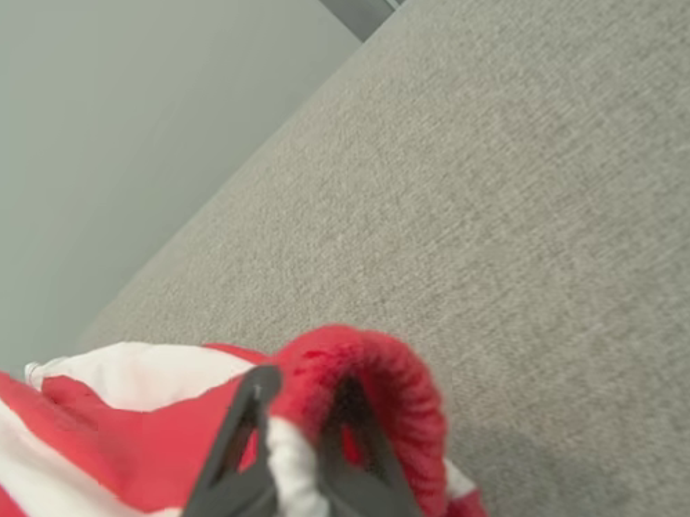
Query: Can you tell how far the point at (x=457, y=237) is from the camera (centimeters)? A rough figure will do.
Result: Depth: 17 cm.
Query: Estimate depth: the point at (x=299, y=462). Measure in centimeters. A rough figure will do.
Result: Roughly 8 cm from the viewpoint.
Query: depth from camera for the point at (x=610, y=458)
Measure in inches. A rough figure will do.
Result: 4 in from the camera.
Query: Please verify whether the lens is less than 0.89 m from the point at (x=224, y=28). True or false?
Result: true
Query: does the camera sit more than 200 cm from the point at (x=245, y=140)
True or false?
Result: false
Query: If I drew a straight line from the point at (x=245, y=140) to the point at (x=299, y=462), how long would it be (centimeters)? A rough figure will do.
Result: Around 59 cm.
